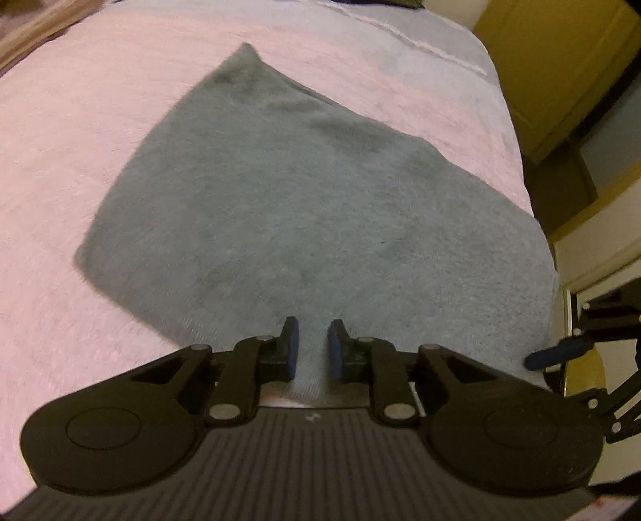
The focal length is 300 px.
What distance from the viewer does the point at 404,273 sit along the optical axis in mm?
180

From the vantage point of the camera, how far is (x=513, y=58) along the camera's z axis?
1.071 metres

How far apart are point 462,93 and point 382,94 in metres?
0.179

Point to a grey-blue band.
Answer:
(461, 56)

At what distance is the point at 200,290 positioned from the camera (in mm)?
148

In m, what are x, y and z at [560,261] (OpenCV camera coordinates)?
(1.091, 0.004, 1.036)

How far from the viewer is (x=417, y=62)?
388mm

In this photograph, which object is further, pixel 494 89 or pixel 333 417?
pixel 494 89

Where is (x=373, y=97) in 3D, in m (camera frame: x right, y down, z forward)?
(0.059, -0.184, 0.298)

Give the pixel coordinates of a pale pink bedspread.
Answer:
(60, 140)

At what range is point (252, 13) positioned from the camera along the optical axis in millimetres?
360

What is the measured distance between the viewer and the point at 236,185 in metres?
0.180

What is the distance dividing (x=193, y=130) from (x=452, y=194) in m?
0.212

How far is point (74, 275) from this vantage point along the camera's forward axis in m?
0.150

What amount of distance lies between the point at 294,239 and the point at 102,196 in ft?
0.512

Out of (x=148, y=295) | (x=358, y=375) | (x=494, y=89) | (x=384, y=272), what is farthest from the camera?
(x=494, y=89)

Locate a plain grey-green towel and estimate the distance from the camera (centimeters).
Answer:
(321,209), 18.4 centimeters

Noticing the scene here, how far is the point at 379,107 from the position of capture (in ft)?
0.954

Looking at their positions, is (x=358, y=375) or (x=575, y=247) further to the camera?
(x=575, y=247)
